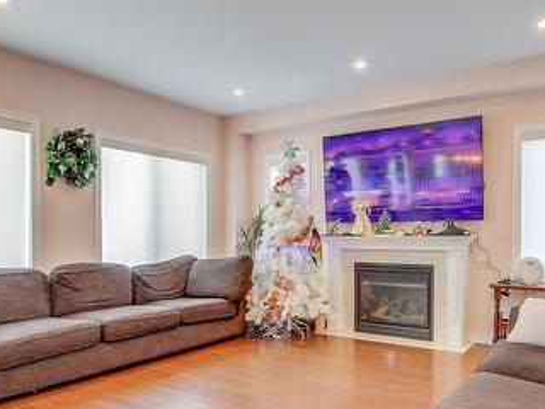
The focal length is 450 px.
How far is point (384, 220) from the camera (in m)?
5.051
